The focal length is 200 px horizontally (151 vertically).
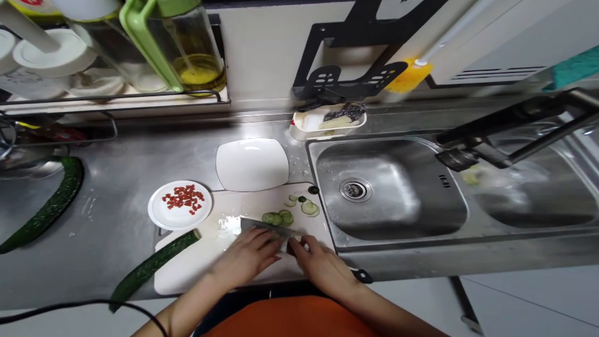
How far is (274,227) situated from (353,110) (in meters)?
0.42

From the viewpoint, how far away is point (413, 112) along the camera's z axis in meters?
0.63

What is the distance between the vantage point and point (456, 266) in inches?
22.28

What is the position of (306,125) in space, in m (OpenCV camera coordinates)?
(0.015, -0.145, 0.514)

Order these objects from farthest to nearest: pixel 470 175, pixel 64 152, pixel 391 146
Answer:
1. pixel 470 175
2. pixel 391 146
3. pixel 64 152

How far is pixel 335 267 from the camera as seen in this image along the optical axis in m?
0.38

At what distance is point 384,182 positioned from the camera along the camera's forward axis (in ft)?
2.59

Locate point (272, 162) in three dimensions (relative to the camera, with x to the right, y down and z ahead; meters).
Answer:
(-0.070, -0.020, 0.497)

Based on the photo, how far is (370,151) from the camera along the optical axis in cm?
78.5

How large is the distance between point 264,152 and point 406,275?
1.592 ft

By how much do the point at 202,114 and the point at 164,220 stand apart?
0.36 meters

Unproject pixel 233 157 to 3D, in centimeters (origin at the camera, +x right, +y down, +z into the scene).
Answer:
(-16.8, -3.7, 48.1)

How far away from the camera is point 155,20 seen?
0.478 ft

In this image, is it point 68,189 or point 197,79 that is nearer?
point 197,79

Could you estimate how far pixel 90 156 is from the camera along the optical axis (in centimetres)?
44.1

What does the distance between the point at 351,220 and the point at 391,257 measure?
212mm

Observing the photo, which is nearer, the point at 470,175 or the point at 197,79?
the point at 197,79

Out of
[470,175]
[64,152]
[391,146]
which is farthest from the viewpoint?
[470,175]

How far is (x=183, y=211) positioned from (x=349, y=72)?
54.2 centimetres

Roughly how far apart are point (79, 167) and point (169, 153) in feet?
0.79

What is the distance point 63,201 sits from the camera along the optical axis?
0.37m

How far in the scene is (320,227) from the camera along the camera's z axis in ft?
1.62

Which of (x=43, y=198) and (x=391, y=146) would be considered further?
(x=391, y=146)
